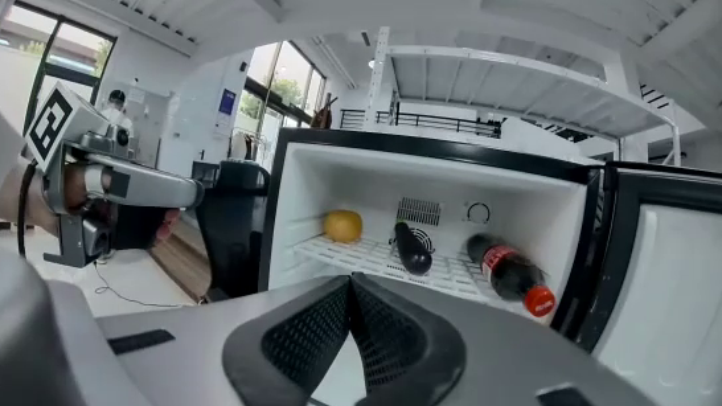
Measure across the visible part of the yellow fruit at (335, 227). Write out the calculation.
Actual size ≈ 7.0 cm
Opposite edges: (321, 227), (361, 227)
Apparent size = 361 − 321 = 40 px
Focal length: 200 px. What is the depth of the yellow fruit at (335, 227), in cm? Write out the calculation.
Distance from the camera = focal length × actual size ÷ apparent size = 200 × 7.0 ÷ 40 = 35.0 cm
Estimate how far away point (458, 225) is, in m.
0.367
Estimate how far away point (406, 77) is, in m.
1.093
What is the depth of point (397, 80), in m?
1.156
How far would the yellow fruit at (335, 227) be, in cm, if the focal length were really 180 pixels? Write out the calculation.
Distance from the camera = focal length × actual size ÷ apparent size = 180 × 7.0 ÷ 40 = 31.5 cm
